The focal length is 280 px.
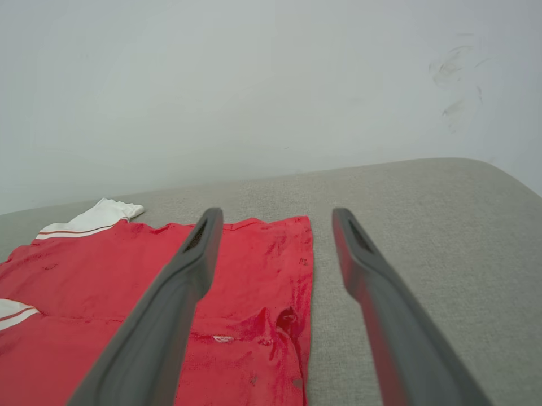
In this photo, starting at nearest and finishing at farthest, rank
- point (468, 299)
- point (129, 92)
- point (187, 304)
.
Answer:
1. point (187, 304)
2. point (468, 299)
3. point (129, 92)

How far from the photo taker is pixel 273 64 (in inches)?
22.03

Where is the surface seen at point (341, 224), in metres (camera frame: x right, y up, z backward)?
(0.025, -0.007, -0.098)

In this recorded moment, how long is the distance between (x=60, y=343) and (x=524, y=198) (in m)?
0.570

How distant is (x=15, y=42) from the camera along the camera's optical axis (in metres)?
0.558

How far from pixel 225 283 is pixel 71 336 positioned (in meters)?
0.160

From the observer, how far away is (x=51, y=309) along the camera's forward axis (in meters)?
0.308

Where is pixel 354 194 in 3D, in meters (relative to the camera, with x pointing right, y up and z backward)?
(0.122, 0.013, -0.404)

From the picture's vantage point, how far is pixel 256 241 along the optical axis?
1.118 feet

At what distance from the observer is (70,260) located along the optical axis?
14.97 inches

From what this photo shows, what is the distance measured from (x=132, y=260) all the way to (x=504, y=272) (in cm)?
41.4

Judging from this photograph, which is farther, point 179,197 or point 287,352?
point 179,197

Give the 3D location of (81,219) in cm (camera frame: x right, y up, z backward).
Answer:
(-33.0, -2.8, -48.2)

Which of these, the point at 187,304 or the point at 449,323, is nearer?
the point at 187,304

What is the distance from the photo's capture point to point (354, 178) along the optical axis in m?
0.444

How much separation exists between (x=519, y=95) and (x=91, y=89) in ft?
3.048

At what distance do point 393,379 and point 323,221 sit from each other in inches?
11.91

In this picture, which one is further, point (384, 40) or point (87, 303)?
point (384, 40)

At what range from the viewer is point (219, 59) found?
1.834 ft

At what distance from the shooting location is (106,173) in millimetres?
726

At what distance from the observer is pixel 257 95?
59.4cm

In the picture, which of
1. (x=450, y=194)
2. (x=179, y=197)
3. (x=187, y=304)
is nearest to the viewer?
(x=187, y=304)
